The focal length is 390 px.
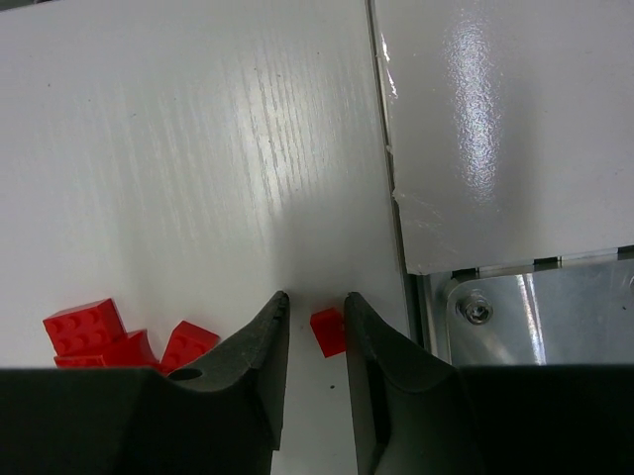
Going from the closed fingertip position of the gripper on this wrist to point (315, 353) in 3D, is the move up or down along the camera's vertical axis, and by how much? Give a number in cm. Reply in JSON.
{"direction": "down", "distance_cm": 2.1}

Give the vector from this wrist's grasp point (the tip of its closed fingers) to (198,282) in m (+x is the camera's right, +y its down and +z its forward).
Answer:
(-0.045, -0.007, 0.001)

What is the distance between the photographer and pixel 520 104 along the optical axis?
0.12m

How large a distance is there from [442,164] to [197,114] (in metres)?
0.09

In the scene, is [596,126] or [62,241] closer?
[596,126]

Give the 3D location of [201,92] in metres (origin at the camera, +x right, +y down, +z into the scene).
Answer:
(-0.042, -0.052, 0.135)

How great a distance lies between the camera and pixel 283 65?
13.2 cm

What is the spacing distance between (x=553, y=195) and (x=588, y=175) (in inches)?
0.49

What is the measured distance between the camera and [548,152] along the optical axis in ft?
0.41

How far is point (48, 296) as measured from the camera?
0.15m

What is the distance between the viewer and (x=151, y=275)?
0.15 meters

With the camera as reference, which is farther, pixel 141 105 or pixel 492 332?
pixel 141 105

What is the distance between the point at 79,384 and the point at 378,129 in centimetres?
12.0

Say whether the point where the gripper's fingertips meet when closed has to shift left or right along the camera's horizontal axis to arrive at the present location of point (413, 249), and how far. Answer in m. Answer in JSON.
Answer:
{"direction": "right", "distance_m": 0.034}

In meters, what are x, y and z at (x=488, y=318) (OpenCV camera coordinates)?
(0.050, 0.023, 0.116)

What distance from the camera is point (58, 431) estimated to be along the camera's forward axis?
3.1 centimetres

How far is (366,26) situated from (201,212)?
8.6 cm

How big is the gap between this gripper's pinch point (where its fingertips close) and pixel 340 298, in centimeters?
0.9

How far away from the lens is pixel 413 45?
0.12 m

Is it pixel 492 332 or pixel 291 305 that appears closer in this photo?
pixel 492 332

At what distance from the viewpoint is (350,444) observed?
0.526ft

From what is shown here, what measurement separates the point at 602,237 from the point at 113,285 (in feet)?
0.59

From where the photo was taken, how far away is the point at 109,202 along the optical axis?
0.475ft

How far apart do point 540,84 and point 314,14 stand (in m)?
0.08

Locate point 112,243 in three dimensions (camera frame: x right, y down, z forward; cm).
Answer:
(-8.0, 0.1, 14.8)
